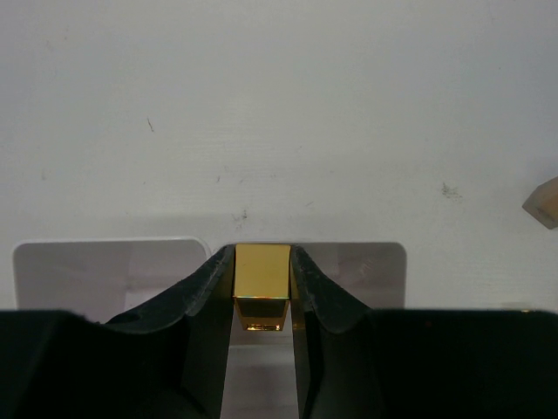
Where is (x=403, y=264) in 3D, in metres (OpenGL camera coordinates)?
(0.062, -0.024, -0.165)

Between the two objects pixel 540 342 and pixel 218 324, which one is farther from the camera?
pixel 218 324

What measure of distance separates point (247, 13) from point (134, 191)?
23.6 cm

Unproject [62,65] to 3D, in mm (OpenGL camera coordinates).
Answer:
(-223, 157, -352)

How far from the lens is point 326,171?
0.32 metres

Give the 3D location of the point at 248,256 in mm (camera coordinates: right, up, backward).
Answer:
(-11, -16, -136)

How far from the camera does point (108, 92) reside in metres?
0.34

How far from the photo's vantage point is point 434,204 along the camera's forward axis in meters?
0.31

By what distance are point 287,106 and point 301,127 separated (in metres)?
0.03

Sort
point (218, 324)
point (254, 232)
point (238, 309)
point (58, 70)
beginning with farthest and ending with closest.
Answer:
1. point (58, 70)
2. point (254, 232)
3. point (238, 309)
4. point (218, 324)

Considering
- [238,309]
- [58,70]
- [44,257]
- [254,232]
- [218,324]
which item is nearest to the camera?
[218,324]

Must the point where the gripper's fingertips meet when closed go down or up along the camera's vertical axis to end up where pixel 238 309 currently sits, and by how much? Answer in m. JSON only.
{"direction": "down", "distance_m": 0.023}

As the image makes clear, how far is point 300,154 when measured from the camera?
32.6 cm

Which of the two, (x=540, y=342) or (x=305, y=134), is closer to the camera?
(x=540, y=342)

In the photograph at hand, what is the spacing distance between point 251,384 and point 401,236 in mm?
176

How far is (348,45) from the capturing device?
367 millimetres

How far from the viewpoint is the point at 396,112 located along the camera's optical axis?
0.34 m

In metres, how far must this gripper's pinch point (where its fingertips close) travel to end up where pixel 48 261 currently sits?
0.12

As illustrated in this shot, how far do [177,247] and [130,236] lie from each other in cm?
14.6

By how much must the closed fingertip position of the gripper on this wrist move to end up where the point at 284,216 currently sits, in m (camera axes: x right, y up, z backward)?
(0.014, 0.016, -0.156)

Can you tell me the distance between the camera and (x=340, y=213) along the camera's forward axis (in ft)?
1.01

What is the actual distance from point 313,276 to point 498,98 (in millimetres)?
358

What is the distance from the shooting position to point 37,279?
0.17 m

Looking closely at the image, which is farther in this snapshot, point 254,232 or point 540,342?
point 254,232

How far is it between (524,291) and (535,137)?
0.519 ft

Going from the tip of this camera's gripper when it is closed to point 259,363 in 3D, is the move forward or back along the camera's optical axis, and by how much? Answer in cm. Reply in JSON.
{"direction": "forward", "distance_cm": 11.5}

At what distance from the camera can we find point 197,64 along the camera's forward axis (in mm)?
356
